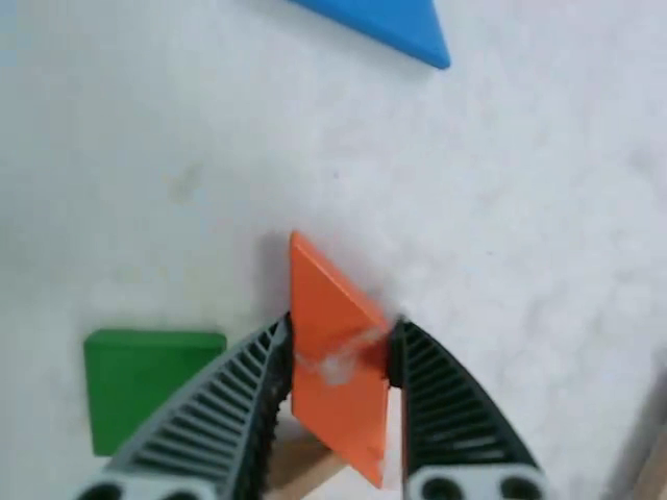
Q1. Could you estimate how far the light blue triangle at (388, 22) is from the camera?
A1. roughly 0.096 m

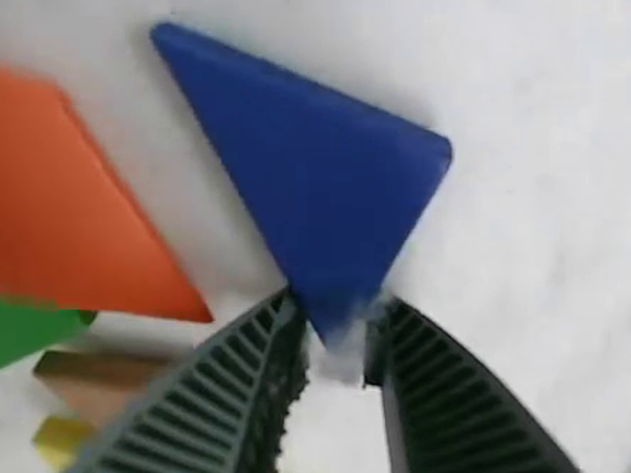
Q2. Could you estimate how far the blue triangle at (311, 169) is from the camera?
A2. roughly 0.096 m

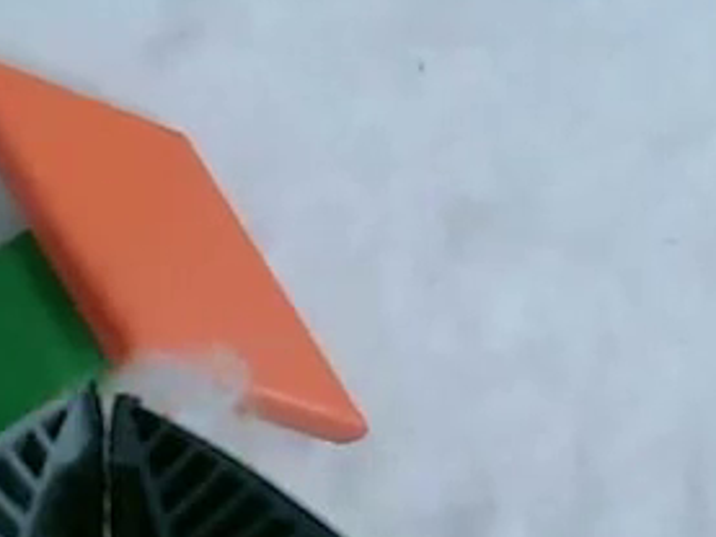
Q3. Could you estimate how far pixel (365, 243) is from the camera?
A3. roughly 0.168 m

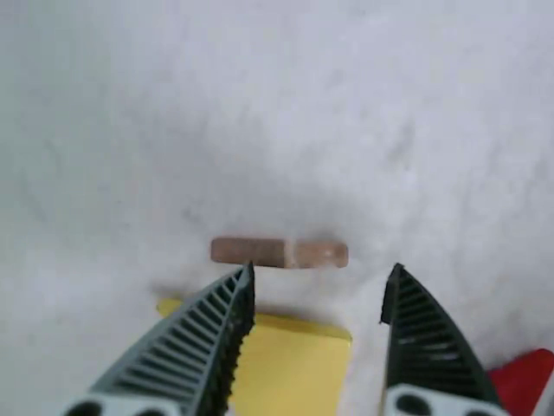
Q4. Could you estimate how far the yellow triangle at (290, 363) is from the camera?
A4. roughly 0.133 m

